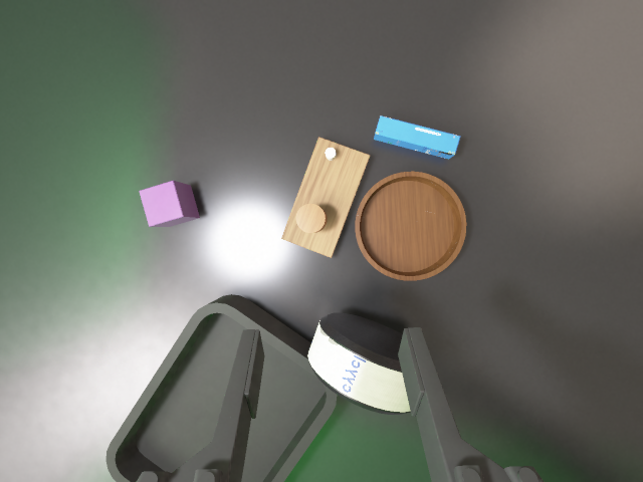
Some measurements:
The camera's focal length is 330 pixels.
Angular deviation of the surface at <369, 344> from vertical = 1 deg
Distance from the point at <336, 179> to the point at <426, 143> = 7.5 centimeters
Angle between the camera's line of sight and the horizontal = 85 deg
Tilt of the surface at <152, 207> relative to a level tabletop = 0 deg
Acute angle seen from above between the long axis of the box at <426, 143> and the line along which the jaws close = 16 deg
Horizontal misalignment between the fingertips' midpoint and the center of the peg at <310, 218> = 5.9 centimeters
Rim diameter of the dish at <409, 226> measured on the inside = 7.9 centimeters
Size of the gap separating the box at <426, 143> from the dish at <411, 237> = 1.9 centimeters
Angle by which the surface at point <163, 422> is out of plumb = 90 deg
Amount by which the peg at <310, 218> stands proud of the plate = 2.2 centimeters
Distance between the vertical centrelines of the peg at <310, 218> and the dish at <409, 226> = 7.8 centimeters
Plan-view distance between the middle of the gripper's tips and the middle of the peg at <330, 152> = 10.7 centimeters
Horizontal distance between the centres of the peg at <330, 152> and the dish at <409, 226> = 8.6 centimeters
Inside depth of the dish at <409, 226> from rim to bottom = 1.2 centimeters
